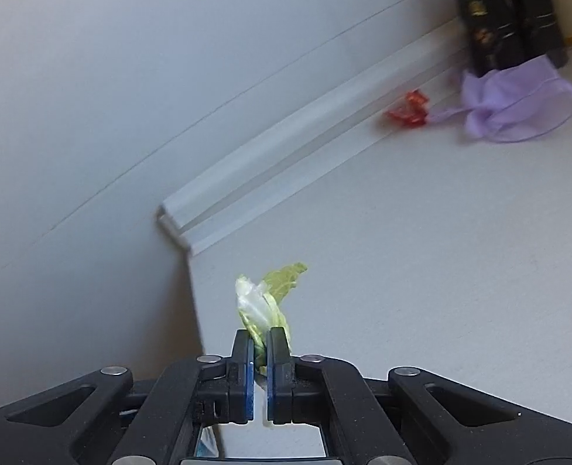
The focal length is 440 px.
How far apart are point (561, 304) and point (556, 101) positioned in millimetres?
188

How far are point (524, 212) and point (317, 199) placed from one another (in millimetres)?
197

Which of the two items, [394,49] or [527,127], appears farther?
[394,49]

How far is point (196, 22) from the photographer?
1.175 feet

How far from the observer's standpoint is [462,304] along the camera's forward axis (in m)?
0.27

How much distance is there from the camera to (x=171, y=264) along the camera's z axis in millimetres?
486

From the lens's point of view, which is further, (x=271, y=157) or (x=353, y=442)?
(x=271, y=157)

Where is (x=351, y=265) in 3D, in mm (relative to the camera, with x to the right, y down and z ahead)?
(52, 26, 343)

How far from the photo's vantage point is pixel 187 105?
39.8 centimetres

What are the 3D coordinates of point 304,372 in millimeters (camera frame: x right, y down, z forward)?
(5, 33, 99)

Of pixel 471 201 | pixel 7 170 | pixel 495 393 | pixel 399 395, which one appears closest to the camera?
pixel 399 395

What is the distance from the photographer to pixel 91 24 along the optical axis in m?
0.33

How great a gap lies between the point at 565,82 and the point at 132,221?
1.459 feet

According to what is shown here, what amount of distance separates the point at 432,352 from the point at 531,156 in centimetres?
19.1

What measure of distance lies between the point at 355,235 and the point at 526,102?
7.77 inches

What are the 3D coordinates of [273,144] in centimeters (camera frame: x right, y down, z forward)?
(-1.3, -8.7, 43.1)

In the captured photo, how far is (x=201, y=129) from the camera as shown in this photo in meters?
0.41

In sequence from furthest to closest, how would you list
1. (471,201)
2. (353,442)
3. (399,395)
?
(471,201) > (399,395) > (353,442)

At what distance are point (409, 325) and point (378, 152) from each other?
0.671 feet

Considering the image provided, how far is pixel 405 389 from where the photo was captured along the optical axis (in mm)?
81

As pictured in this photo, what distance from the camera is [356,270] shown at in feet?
1.10

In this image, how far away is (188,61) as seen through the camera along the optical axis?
1.232 feet

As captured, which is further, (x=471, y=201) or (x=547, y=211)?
(x=471, y=201)
